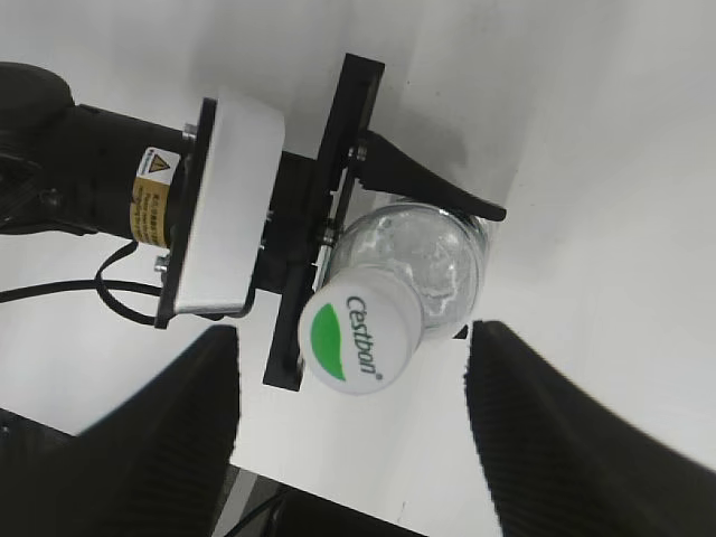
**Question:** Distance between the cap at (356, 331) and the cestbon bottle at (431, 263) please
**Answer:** 6.5 centimetres

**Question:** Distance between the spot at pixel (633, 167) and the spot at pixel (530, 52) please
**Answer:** 7.8 centimetres

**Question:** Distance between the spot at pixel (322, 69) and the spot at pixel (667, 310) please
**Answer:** 22.5 centimetres

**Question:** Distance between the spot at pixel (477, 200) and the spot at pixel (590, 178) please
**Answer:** 7.8 centimetres

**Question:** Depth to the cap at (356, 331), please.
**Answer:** 14.3 centimetres

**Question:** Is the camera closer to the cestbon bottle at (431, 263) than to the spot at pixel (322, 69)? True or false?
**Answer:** true

